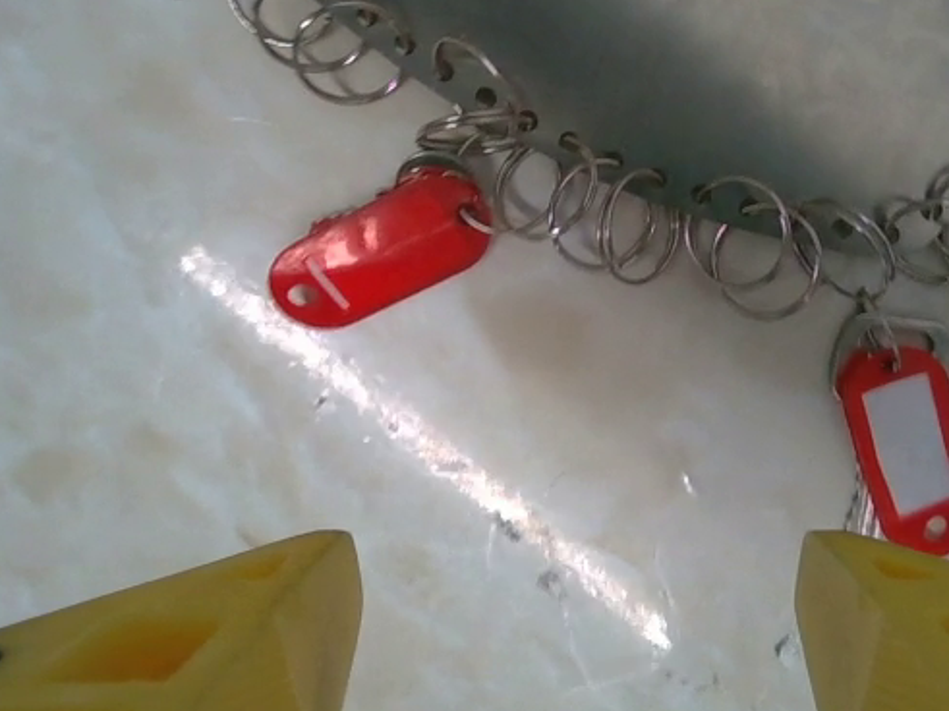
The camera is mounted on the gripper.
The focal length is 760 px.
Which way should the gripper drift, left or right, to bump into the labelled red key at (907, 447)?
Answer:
Right.
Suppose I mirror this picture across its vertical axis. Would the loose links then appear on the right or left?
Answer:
Left.
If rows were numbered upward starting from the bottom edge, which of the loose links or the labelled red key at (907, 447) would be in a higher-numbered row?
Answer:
The loose links.
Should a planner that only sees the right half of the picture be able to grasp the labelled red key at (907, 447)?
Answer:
Yes.
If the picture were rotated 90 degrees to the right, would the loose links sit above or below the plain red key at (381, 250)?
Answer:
Below.
